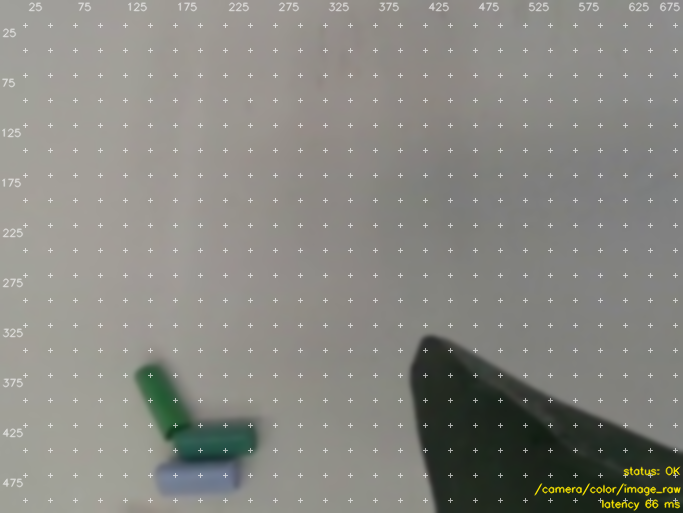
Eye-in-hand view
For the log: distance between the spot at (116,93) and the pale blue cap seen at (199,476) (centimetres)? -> 20.4
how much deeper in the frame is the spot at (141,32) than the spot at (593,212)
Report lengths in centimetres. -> 9.0
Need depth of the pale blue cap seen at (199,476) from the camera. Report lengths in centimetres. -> 27.9
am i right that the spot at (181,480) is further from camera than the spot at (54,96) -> No.
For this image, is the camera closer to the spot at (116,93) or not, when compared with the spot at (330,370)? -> No.
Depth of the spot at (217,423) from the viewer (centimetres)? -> 29.5
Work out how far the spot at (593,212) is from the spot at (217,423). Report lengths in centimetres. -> 16.2
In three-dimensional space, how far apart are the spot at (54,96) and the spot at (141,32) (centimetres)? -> 5.7
